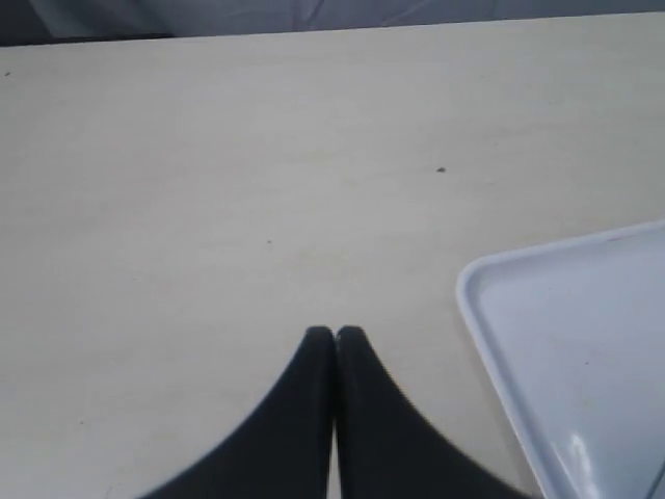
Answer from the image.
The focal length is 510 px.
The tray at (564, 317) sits 10.2 in from the gripper's fingertips.
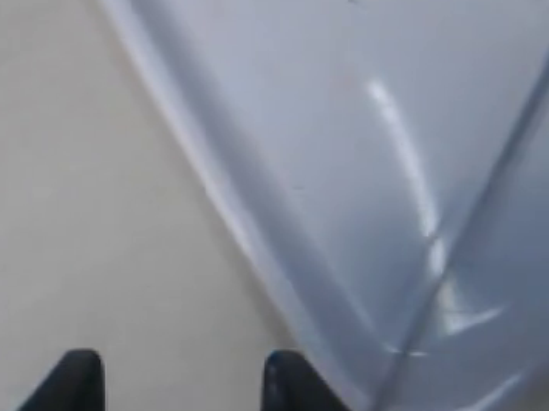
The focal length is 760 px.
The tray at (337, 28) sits 5.3 in from the gripper's fingertips.
